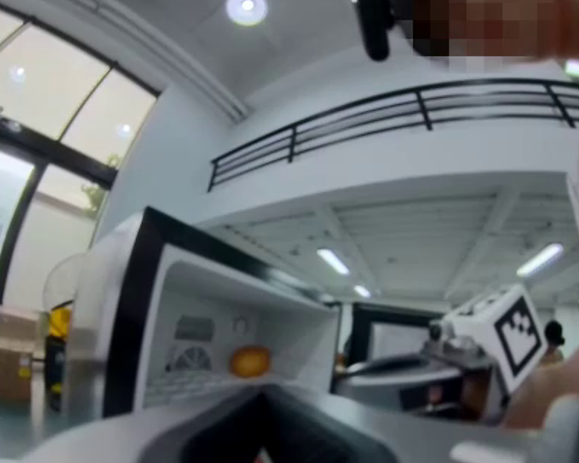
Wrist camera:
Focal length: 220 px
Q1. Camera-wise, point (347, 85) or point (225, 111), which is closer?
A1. point (347, 85)

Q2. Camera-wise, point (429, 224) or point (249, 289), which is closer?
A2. point (249, 289)

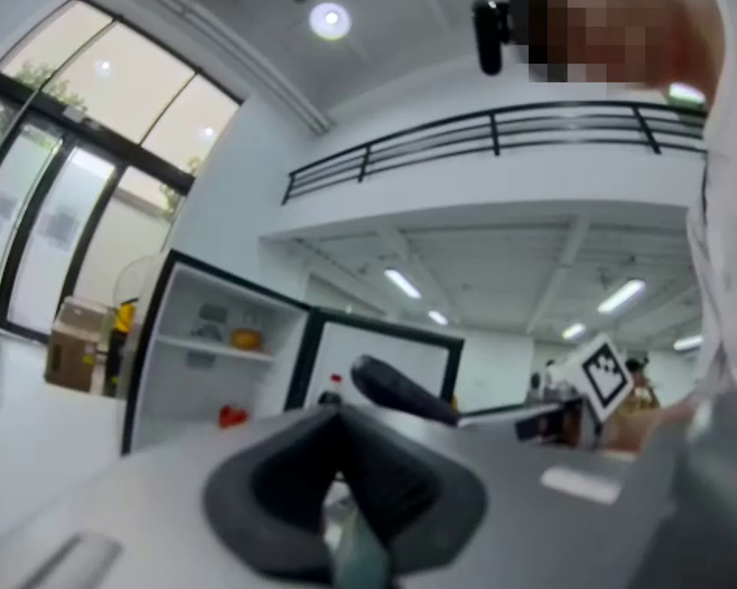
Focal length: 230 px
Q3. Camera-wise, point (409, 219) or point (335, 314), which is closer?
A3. point (335, 314)

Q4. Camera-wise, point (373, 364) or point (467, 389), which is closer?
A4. point (373, 364)

